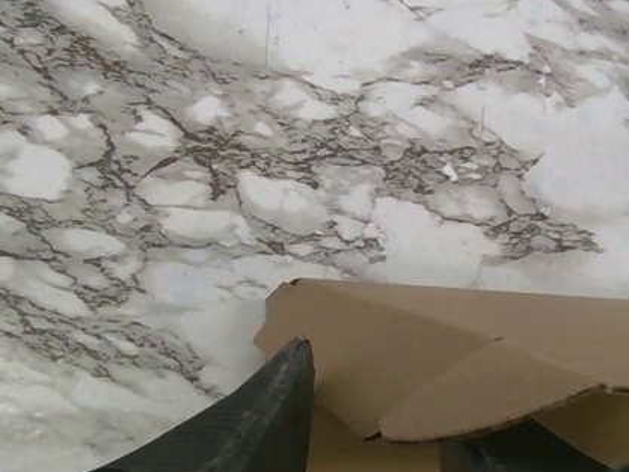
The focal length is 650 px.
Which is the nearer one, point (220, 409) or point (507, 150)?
point (220, 409)

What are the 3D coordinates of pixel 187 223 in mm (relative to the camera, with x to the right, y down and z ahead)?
(-48, -4, 261)

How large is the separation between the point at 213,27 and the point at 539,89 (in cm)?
16.8

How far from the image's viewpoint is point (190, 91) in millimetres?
278

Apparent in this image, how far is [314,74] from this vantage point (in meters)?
0.299

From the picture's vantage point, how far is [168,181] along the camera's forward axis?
26.4cm

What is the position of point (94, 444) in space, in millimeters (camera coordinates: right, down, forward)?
(-73, 70, 228)

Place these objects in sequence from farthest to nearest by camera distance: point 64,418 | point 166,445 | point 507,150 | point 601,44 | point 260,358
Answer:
point 601,44, point 507,150, point 260,358, point 64,418, point 166,445

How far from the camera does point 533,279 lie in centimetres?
30.1

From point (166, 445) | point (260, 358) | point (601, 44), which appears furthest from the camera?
point (601, 44)

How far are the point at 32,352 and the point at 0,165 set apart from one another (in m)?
0.068

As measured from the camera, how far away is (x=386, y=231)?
0.937 ft

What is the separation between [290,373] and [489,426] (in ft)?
0.145

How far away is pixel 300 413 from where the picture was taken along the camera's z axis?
0.128 meters

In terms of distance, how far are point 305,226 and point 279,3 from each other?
106 millimetres

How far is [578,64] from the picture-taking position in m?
0.354

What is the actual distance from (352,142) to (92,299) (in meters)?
0.126

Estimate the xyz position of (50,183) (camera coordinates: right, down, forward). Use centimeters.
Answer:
(-9.4, -1.9, 25.1)

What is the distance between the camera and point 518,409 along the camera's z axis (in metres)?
0.087

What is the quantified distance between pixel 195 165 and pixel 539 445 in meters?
0.210

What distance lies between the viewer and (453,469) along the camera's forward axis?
0.338 ft

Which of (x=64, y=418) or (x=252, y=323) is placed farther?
(x=252, y=323)

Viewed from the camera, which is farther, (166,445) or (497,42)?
(497,42)
